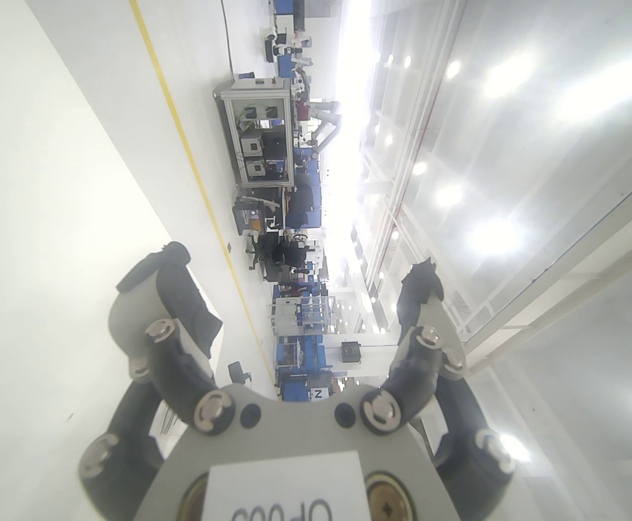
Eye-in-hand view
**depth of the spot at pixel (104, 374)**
0.36 meters

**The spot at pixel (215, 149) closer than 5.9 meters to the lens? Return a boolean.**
true

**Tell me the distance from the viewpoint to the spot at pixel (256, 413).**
0.07 meters

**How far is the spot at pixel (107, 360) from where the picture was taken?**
0.36 meters

